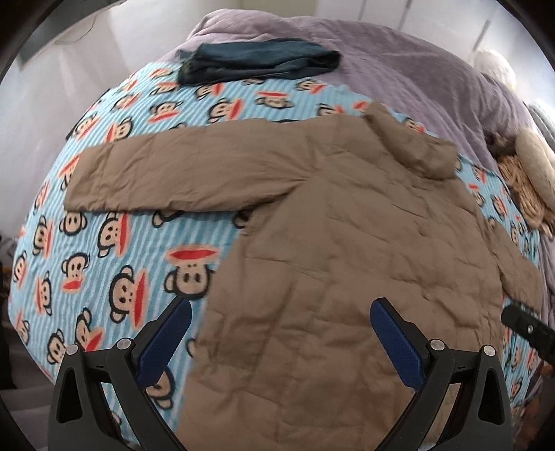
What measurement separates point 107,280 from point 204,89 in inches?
17.81

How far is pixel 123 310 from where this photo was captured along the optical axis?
178 mm

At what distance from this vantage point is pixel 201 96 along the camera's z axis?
1.252ft

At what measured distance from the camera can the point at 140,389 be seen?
43 mm

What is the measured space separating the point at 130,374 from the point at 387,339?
0.353 ft

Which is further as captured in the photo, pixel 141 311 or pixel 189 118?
pixel 189 118

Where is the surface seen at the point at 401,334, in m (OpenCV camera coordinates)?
(0.051, 0.041, 0.073)

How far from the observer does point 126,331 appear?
168 mm

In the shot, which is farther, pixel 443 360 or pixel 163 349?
pixel 163 349

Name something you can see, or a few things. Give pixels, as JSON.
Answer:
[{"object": "sleeve", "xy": [180, 177]}, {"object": "monkey-print blanket", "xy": [114, 250]}]

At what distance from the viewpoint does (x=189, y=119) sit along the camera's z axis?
1.112 ft

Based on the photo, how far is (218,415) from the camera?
132mm

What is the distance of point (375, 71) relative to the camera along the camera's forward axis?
59.6 centimetres

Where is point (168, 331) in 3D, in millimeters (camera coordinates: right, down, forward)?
(-50, 43, 81)

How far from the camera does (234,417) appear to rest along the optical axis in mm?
133

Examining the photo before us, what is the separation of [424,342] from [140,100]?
64.8cm

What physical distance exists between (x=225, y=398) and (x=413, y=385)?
0.155 metres

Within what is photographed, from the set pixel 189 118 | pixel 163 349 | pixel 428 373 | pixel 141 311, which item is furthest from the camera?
pixel 189 118
